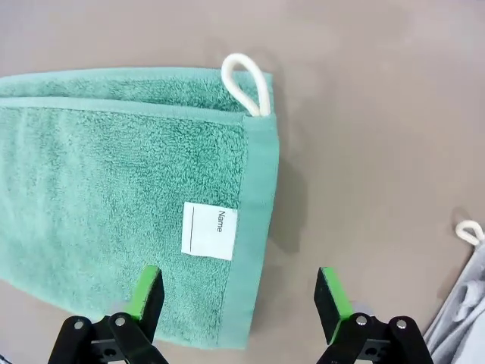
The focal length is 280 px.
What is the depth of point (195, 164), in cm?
15.4
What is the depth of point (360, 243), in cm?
16.4
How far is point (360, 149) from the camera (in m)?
0.15
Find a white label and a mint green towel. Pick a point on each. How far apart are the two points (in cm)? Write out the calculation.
White label: at (210, 231), depth ≈ 15.9 cm
Mint green towel: at (114, 190), depth ≈ 16.0 cm
Offset in the image plane ≈ 6.6 cm
Depth offset = 16.0 - 15.9 = 0.1 cm
Straight-line distance = sqrt(offset in the image plane^2 + depth offset^2) = sqrt(6.6^2 + 0.1^2) = 6.6 cm
